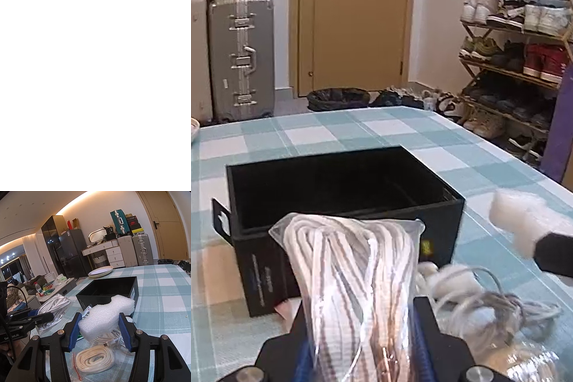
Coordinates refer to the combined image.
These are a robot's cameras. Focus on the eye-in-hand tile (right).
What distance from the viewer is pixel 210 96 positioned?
5.700 feet

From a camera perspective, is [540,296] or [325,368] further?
[540,296]

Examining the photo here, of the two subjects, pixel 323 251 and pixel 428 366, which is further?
pixel 323 251

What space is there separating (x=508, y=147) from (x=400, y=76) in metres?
1.339

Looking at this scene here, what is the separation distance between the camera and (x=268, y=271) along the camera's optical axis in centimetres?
23.0

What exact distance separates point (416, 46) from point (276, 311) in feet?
8.854

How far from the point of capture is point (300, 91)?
245.2 centimetres

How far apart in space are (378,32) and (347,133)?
7.132 feet

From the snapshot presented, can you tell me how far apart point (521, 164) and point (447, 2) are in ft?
6.875

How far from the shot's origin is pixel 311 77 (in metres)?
2.435

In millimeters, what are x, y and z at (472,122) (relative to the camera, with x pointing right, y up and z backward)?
(524, 403, -1996)

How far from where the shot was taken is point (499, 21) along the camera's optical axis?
1496mm

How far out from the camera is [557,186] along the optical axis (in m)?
0.496

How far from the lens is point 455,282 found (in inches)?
9.96

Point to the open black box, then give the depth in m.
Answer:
[345,190], 0.363 m

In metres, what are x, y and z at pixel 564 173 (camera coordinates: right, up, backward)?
(0.762, 0.083, -1.355)

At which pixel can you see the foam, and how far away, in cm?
(514, 216), 19.9 cm

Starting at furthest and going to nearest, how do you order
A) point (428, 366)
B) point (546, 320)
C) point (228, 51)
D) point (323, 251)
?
1. point (228, 51)
2. point (546, 320)
3. point (323, 251)
4. point (428, 366)

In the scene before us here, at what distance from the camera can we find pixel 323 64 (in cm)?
242.6
